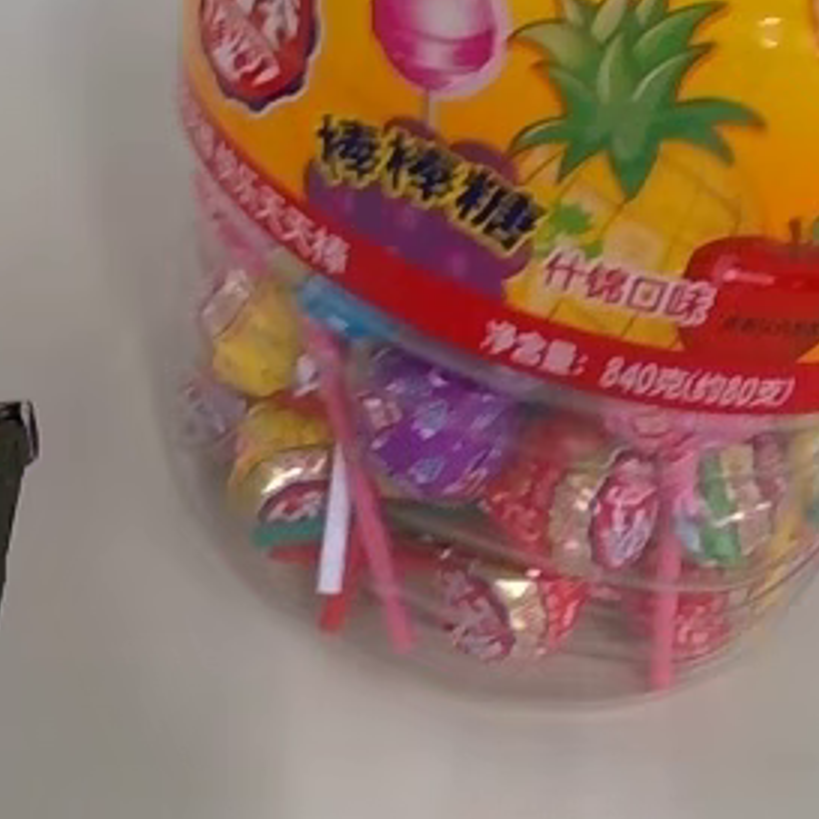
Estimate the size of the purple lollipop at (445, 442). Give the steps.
Physical size ~ 2.0 cm
Endpoints: (359, 405), (502, 467)
Size in pixels = sqrt((502 - 359)**2 + (467 - 405)**2) = 156 px
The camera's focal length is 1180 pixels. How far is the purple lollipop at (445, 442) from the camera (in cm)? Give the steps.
Depth = focal length * physical size / size in pixels = 1180 * 2.0 / 156 = 15.1 cm
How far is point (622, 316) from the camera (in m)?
0.125
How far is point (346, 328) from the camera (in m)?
0.149
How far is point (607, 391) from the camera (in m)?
0.133
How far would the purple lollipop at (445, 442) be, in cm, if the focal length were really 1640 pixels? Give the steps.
Depth = focal length * physical size / size in pixels = 1640 * 2.0 / 156 = 21.0 cm
